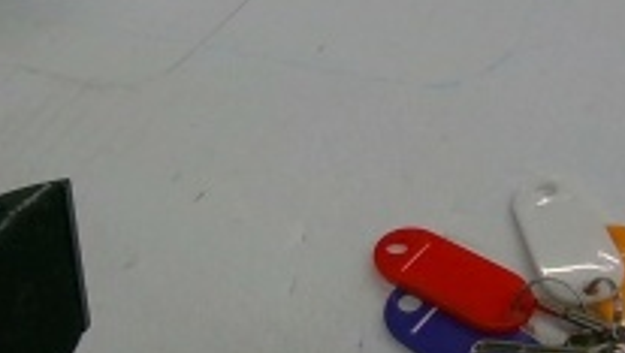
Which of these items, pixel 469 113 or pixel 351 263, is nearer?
pixel 351 263

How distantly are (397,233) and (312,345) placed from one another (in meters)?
0.04

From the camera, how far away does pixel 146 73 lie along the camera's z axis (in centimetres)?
28.2

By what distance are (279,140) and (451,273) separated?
86mm

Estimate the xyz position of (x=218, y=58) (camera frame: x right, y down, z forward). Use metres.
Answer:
(-0.040, -0.050, 0.281)

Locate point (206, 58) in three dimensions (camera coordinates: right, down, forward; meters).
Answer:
(-0.045, -0.051, 0.283)

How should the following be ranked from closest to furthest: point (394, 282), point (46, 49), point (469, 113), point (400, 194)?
point (394, 282), point (400, 194), point (469, 113), point (46, 49)

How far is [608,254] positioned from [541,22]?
0.12m

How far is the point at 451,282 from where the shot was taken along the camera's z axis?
0.18m

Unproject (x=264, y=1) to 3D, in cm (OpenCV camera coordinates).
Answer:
(-2.2, -8.2, 30.8)

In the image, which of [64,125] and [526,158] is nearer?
[526,158]

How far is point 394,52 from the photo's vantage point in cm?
26.4

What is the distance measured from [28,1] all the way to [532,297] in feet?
0.99

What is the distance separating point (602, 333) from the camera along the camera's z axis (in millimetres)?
147

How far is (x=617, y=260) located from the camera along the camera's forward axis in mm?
170

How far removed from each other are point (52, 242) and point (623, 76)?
208 millimetres

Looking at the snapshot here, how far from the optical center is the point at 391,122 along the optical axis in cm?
23.4

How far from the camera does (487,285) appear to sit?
0.17 m

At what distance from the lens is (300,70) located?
0.871ft

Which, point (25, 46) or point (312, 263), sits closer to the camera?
point (312, 263)

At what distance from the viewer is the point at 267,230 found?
0.685ft

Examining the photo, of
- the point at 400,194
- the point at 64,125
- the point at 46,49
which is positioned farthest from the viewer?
the point at 46,49

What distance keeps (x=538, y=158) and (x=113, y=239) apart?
142 millimetres
